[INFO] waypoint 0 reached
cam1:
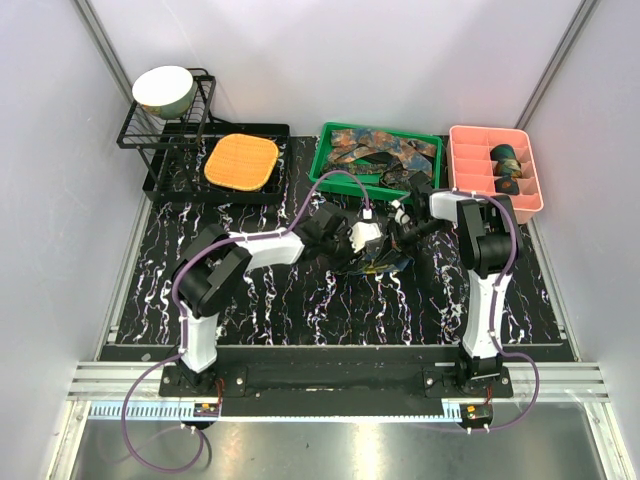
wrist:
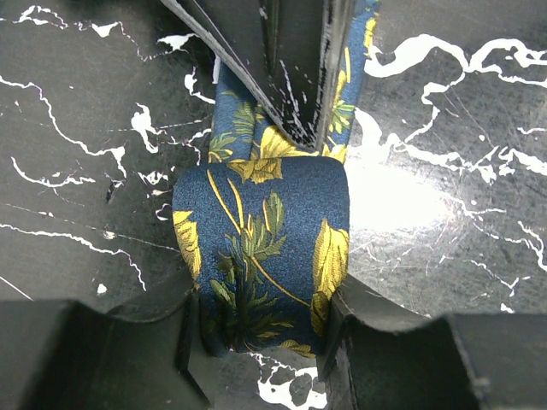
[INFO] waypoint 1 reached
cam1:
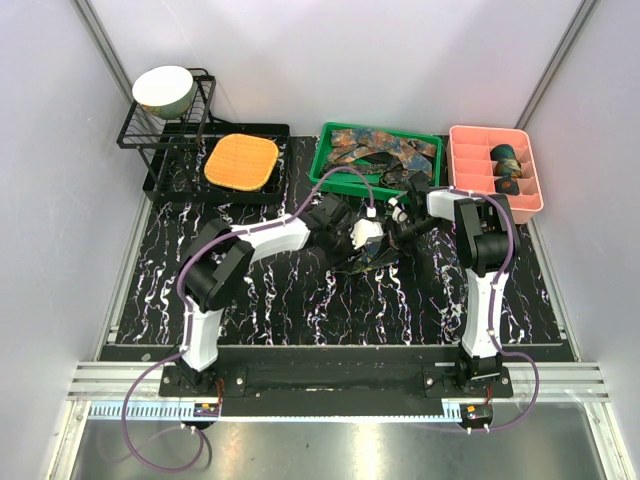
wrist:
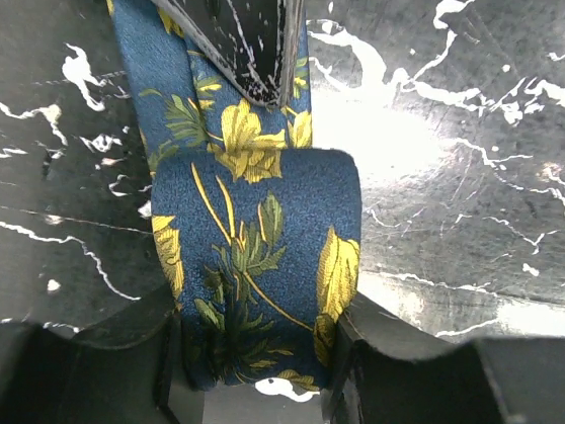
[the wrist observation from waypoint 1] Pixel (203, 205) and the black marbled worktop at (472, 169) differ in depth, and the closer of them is pixel (203, 205).
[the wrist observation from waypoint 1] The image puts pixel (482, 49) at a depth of 156 mm.
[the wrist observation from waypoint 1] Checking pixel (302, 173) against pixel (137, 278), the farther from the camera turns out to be pixel (137, 278).
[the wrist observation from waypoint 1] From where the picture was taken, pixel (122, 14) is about 113 mm away.
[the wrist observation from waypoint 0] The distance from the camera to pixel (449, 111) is 160 mm.
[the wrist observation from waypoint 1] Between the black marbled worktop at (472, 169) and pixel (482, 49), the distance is 47 mm.
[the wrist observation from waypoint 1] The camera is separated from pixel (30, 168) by 144 mm.
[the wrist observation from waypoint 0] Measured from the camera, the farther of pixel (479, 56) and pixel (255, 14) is pixel (479, 56).
